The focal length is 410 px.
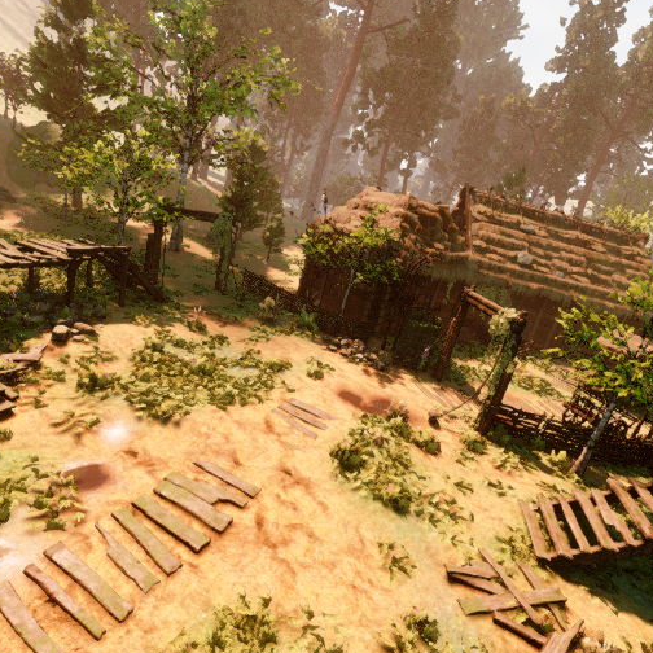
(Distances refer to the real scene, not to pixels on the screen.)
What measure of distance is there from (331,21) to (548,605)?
75.4 meters

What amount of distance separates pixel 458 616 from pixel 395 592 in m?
0.96

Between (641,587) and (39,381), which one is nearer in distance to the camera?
(641,587)

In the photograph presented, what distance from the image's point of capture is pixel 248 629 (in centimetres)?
530

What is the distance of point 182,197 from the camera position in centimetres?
2499

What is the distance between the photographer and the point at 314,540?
697 centimetres

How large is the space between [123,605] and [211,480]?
8.82ft

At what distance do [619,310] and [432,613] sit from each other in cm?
2374

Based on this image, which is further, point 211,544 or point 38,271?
point 38,271

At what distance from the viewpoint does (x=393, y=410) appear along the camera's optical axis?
11276 millimetres

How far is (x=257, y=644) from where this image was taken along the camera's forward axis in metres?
5.08

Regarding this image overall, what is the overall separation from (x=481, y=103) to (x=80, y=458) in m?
68.4

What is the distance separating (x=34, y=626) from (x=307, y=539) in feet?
12.7

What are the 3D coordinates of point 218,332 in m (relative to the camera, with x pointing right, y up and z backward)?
(-3.78, -0.22, -14.34)

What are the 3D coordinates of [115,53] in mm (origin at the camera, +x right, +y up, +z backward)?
(-10526, 13569, -20767)

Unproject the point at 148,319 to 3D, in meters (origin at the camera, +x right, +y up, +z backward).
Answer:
(-5.96, 0.22, -13.69)

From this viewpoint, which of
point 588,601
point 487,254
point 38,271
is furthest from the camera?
point 487,254

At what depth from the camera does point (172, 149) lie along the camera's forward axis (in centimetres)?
3661

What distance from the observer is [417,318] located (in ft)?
54.7

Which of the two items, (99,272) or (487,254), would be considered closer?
(99,272)

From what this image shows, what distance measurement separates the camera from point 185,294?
1815 centimetres

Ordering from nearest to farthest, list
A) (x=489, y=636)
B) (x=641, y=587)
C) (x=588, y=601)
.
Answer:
(x=489, y=636)
(x=588, y=601)
(x=641, y=587)

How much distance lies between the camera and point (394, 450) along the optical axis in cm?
978
